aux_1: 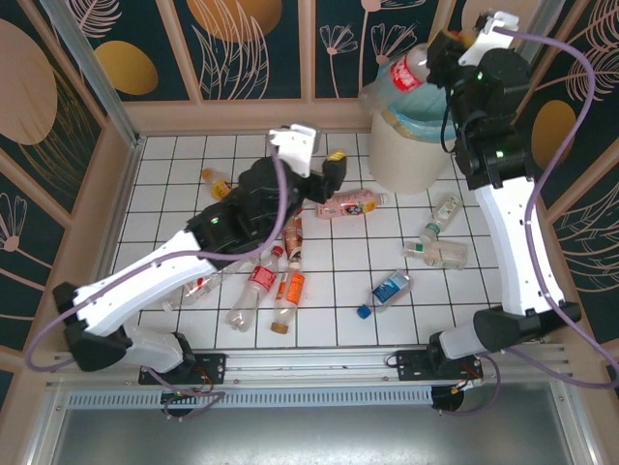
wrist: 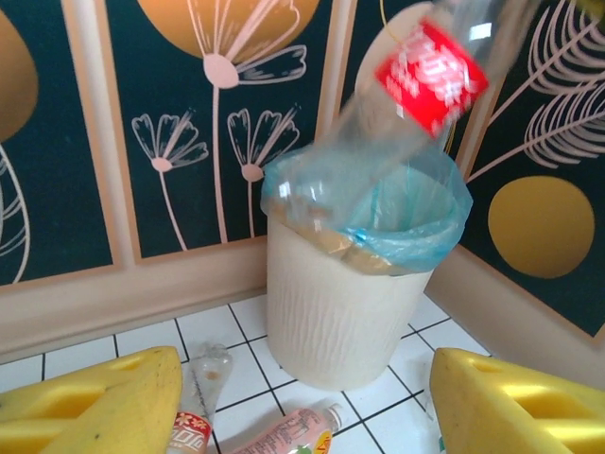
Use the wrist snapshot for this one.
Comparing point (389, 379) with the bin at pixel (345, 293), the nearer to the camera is the bin at pixel (345, 293).
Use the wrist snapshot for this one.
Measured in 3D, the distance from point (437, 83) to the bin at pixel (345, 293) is 0.29 metres.
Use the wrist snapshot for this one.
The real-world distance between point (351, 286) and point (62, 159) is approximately 0.41 metres.
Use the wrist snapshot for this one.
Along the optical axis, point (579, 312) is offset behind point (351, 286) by 0.14 metres.
